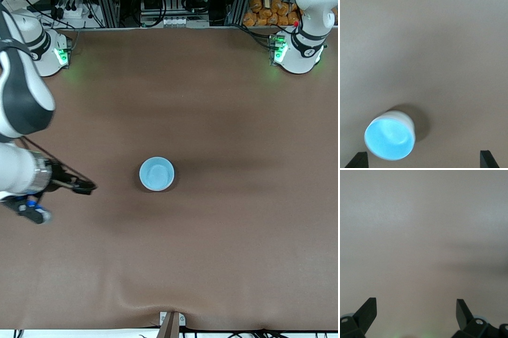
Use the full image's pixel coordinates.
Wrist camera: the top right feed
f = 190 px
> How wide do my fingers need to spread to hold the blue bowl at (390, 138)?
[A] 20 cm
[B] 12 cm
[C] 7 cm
B
